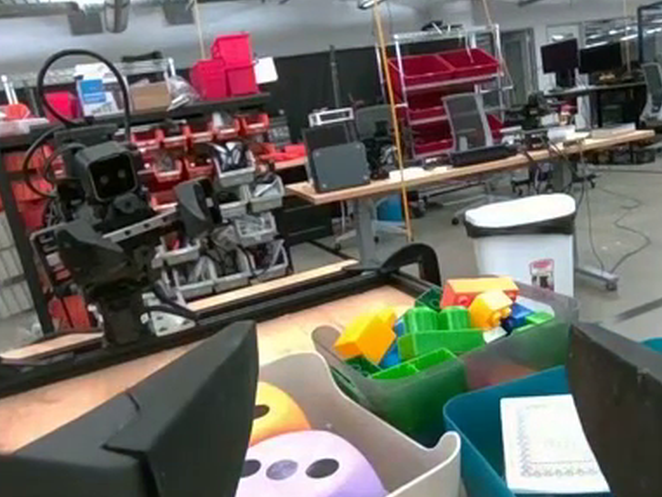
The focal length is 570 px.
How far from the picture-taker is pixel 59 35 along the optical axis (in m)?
5.001

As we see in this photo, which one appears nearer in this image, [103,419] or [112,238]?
[103,419]

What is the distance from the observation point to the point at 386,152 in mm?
2896

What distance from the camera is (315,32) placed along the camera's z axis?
17.605ft

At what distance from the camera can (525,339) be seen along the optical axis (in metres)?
0.416

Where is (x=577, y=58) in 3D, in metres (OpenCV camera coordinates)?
(2.465, -1.901, 5.445)

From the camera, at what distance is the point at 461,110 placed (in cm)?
411.6

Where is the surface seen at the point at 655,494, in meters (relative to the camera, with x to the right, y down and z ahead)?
(0.046, 0.035, 0.076)

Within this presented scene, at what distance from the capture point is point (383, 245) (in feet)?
12.661

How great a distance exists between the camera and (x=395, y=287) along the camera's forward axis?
32.28 inches

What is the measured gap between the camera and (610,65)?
18.159 ft

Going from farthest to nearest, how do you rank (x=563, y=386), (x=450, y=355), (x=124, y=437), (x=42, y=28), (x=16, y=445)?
1. (x=42, y=28)
2. (x=16, y=445)
3. (x=450, y=355)
4. (x=563, y=386)
5. (x=124, y=437)

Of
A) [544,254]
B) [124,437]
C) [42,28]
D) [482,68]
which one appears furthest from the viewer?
[482,68]

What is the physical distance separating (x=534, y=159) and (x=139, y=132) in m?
1.804

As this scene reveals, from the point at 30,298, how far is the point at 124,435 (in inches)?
117.84

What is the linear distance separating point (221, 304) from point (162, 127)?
1.694 m

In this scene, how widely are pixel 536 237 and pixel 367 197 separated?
0.742m

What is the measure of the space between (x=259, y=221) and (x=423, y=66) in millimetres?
3424

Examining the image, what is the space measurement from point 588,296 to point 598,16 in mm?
4066

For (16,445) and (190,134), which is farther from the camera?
(190,134)

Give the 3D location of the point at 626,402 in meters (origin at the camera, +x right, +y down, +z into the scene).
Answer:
(0.045, 0.023, 0.083)

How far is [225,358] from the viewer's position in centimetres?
8.8

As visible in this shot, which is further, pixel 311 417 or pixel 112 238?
pixel 112 238
